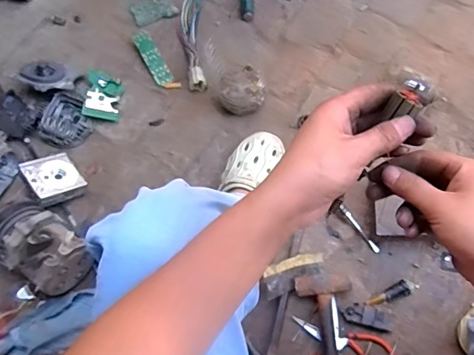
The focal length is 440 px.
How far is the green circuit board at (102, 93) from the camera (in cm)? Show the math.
Opposite edges: (105, 73), (98, 119)
Actual span ~ 9.6 cm
Span in the image = sqrt((105 - 98)**2 + (119 - 73)**2) = 47 px
Depth = focal length * actual span / span in the image = 440 * 9.6 / 47 = 89.9 cm
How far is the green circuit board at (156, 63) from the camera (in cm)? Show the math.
Opposite edges: (136, 33), (171, 89)
Actual span ~ 14.0 cm
Span in the image = sqrt((171 - 136)**2 + (89 - 33)**2) = 66 px
Depth = focal length * actual span / span in the image = 440 * 14.0 / 66 = 93.3 cm
